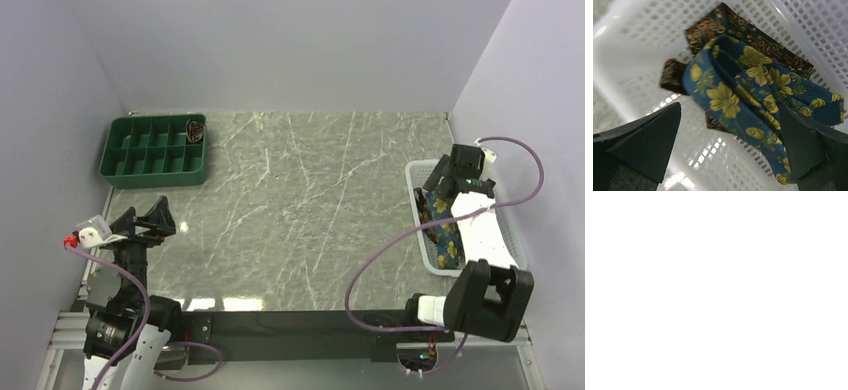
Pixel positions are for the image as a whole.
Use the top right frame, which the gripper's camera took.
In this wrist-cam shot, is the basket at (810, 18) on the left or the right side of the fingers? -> right
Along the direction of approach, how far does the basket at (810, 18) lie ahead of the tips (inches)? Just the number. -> 5.4
